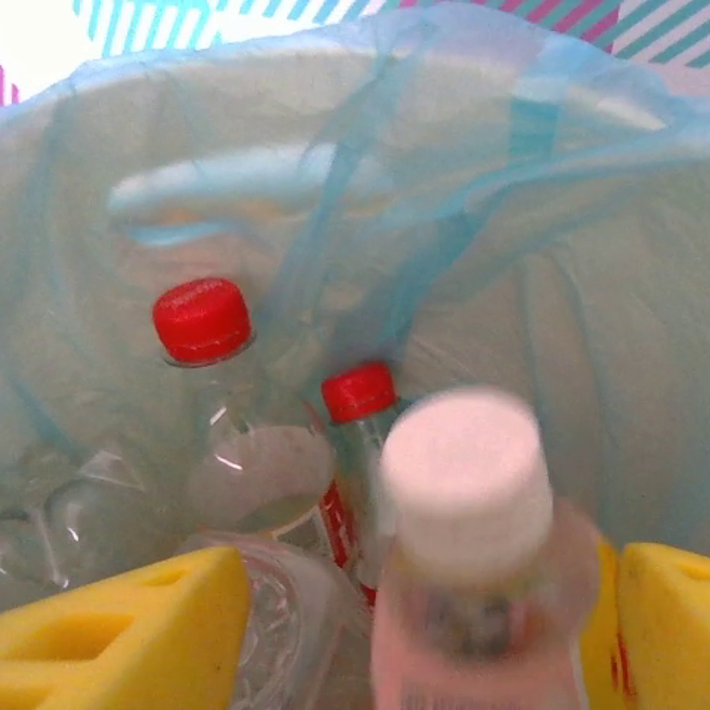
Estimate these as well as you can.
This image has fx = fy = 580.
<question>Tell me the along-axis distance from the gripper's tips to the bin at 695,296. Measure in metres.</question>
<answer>Around 0.047 metres forward.</answer>
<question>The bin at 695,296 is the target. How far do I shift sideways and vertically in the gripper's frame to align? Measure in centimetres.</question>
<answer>Go 5.6 centimetres right and 3.0 centimetres up.</answer>
